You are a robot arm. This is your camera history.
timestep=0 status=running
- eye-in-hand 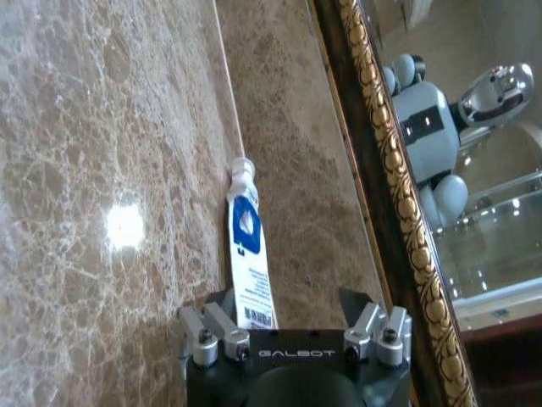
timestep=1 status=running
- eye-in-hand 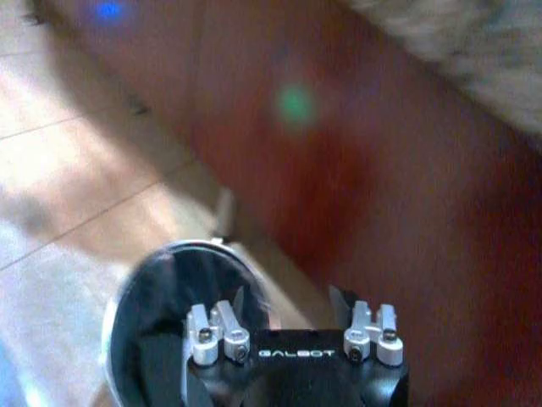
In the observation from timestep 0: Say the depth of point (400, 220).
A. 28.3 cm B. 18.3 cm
A. 28.3 cm
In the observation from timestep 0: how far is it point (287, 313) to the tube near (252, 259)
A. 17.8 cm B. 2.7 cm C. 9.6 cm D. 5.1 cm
C. 9.6 cm
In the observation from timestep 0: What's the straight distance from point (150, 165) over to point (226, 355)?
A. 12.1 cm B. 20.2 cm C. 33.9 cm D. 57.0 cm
A. 12.1 cm
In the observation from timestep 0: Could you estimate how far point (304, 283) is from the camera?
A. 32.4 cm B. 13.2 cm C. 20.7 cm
A. 32.4 cm
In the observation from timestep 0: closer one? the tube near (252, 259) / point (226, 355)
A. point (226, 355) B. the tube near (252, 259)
A. point (226, 355)
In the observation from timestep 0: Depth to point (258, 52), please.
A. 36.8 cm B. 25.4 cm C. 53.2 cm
A. 36.8 cm
